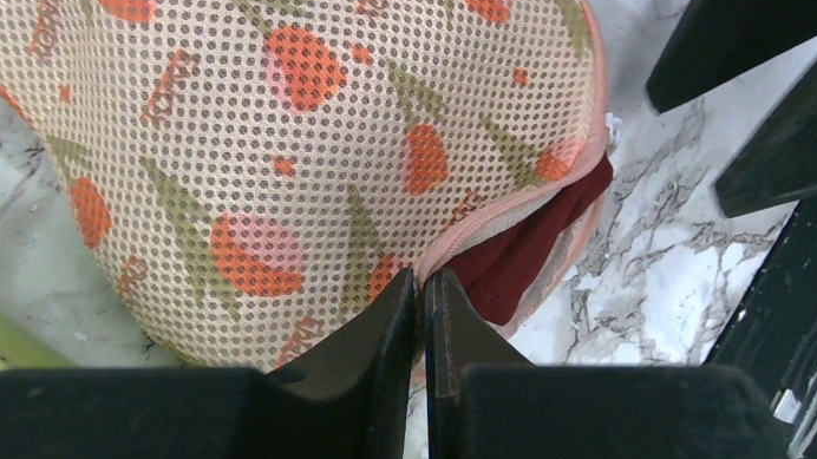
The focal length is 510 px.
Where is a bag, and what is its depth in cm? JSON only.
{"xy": [308, 93], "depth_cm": 13.6}
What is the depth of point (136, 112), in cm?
12.9
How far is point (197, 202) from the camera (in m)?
0.132
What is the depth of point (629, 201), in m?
0.239
